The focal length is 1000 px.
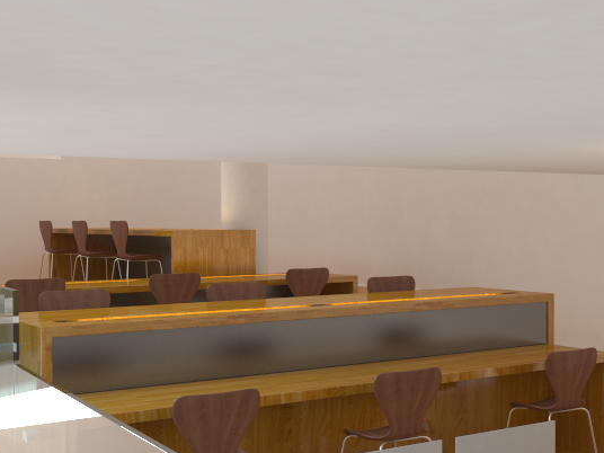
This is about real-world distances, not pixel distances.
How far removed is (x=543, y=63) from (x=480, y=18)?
0.25m

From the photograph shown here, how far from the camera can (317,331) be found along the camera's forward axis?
5.24m

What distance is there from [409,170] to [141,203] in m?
3.76

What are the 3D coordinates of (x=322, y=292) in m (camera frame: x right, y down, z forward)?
(0.18, 0.57, 8.63)

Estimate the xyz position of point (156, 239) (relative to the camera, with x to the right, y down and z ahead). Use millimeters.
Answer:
(-1482, 134, 10355)

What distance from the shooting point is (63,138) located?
203cm

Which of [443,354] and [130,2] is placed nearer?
[130,2]

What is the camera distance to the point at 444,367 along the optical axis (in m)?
5.18

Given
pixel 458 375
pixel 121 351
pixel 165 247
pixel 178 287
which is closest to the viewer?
pixel 121 351

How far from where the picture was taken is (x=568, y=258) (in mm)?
7905

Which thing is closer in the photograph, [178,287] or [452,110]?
[452,110]

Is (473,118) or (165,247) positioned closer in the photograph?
(473,118)

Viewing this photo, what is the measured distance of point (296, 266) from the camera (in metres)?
11.5

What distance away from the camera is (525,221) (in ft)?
27.3

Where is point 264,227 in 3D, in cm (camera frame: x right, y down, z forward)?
(-34, 1, 920)

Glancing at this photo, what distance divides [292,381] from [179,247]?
363cm

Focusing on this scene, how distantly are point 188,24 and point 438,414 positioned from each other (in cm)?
500

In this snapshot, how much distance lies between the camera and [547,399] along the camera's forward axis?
548cm

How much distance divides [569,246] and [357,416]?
10.8 feet

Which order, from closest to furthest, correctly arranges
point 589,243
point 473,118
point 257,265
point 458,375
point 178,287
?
point 473,118, point 458,375, point 178,287, point 589,243, point 257,265

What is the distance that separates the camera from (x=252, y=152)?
2.46 m

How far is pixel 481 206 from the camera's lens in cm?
879

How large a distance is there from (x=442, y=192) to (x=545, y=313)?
3259mm
